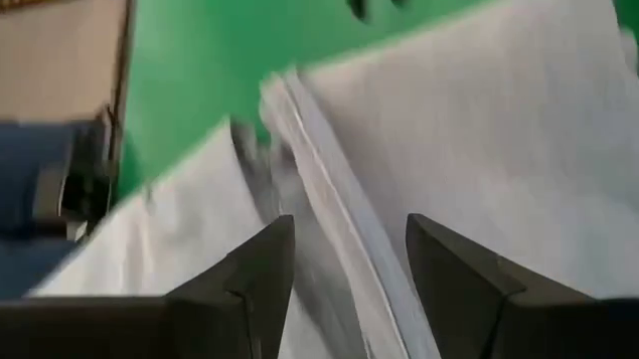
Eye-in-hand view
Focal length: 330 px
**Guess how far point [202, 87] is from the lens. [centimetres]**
About 31.2 centimetres

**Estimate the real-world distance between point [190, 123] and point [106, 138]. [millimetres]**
About 83 millimetres

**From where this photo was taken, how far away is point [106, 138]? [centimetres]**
About 30.6 centimetres

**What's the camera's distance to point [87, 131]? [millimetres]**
About 290 millimetres

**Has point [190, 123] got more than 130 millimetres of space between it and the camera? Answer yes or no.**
Yes

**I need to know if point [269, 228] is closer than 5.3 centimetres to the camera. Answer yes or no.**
No

